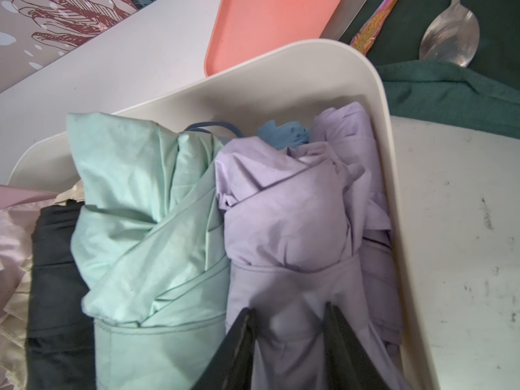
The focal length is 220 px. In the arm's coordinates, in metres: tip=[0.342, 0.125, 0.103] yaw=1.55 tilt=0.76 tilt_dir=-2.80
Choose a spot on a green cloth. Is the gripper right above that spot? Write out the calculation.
Green cloth: pixel (148, 251)
Spot straight below the gripper: (288, 317)
Offset right in the image ≈ -0.051 m
Offset up in the image ≈ 0.026 m
Image right, in the arm's axes = (cos(yaw), sin(yaw)) = (cos(1.55), sin(1.55)) = (0.021, 1.000)
Image up, in the arm's axes = (-sin(yaw), cos(yaw)) = (-1.000, 0.021)
Move = offset right · image right + offset up · image up = -0.051 · (0.021, 1.000) + 0.026 · (-1.000, 0.021) = (-0.027, -0.050) m
Target = tip + move = (0.342, 0.125) + (-0.027, -0.050) = (0.315, 0.075) m
Distance to move = √((-0.027)² + (-0.050)²) = 0.057 m
Lined up (within 0.02 m)? 0.057 ≥ 0.02, so no
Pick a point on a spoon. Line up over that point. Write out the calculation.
Spoon: pixel (449, 42)
Spot straight below the gripper: (288, 317)
Offset right in the image ≈ 0.106 m
Offset up in the image ≈ 0.173 m
Image right, in the arm's axes = (cos(yaw), sin(yaw)) = (cos(1.55), sin(1.55)) = (0.021, 1.000)
Image up, in the arm's axes = (-sin(yaw), cos(yaw)) = (-1.000, 0.021)
Move = offset right · image right + offset up · image up = 0.106 · (0.021, 1.000) + 0.173 · (-1.000, 0.021) = (-0.171, 0.110) m
Target = tip + move = (0.342, 0.125) + (-0.171, 0.110) = (0.171, 0.235) m
Distance to move = √((-0.171)² + 0.110²) = 0.203 m
Lined up before moving (within 0.02 m)? 0.203 ≥ 0.02, so no
